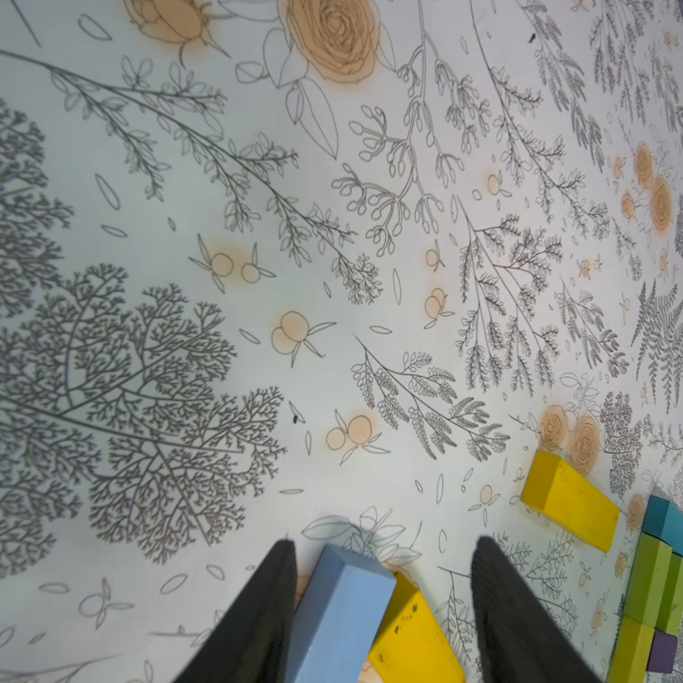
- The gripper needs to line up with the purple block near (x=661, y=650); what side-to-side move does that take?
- right: 23.4 centimetres
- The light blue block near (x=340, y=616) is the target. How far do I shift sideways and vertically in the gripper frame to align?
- left: 1.4 centimetres and down: 5.7 centimetres
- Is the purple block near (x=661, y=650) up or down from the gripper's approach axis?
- down
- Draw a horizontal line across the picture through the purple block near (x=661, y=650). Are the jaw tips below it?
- no
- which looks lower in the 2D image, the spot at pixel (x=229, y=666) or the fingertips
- the spot at pixel (x=229, y=666)
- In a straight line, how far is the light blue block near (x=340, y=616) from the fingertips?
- approx. 6.1 centimetres
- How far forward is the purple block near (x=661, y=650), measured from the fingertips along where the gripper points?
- approx. 11.1 centimetres
